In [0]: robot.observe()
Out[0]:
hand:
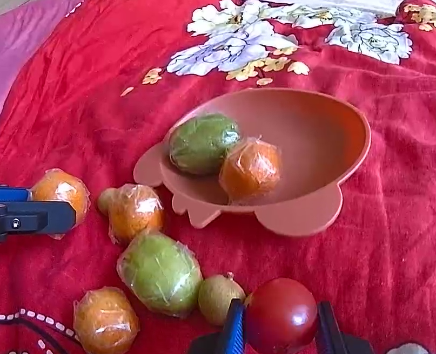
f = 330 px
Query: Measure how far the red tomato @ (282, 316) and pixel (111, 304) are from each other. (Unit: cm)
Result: It's about 10.8 cm.
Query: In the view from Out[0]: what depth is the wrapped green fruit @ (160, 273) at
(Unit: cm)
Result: I'd estimate 16.5 cm.
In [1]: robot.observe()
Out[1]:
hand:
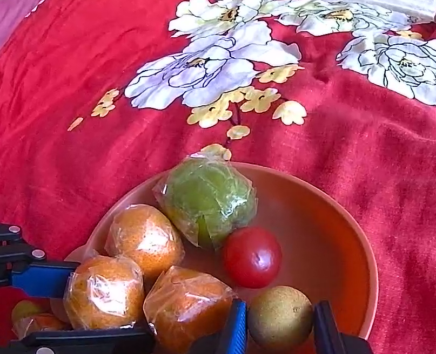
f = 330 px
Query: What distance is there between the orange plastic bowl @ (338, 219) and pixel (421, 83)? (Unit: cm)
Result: Just about 15.7 cm.
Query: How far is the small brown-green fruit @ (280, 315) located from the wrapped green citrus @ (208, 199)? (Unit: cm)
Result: approx 6.8 cm
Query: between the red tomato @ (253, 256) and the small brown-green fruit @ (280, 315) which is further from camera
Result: the red tomato
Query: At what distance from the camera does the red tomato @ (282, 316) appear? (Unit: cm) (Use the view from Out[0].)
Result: Roughly 10.1 cm from the viewpoint.
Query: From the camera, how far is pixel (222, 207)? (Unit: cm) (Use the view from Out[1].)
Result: 15.4 cm or so.
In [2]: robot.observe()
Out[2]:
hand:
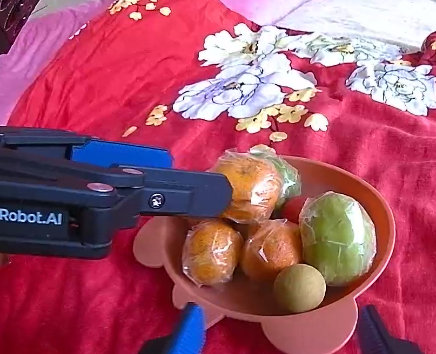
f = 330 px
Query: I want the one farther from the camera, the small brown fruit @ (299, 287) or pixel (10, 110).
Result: Pixel (10, 110) is more distant.
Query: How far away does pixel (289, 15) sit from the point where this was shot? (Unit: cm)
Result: 68.2 cm from the camera.
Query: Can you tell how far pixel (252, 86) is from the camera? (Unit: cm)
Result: 36.9 cm, roughly.
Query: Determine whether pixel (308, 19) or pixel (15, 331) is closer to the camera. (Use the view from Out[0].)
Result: Pixel (15, 331).
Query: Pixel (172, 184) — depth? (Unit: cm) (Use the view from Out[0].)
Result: Its depth is about 22.2 cm.
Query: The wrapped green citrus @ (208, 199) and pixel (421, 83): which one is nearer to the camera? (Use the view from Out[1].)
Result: It looks like the wrapped green citrus @ (208, 199) is nearer.
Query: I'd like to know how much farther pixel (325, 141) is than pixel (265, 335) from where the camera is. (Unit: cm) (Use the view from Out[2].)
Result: Roughly 12.3 cm.
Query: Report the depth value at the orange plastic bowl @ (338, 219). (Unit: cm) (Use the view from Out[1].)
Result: Roughly 13.9 cm from the viewpoint.
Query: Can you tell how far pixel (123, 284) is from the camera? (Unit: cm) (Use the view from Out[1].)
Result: It's roughly 13.1 cm from the lens.
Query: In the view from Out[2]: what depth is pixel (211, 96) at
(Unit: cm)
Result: Estimated at 37.1 cm.
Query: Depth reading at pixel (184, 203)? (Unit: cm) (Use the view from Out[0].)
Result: That's 20.3 cm.
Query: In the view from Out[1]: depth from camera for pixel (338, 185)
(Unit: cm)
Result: Its depth is about 16.7 cm.
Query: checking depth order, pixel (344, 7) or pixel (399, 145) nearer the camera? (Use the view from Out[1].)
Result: Pixel (399, 145), I think.
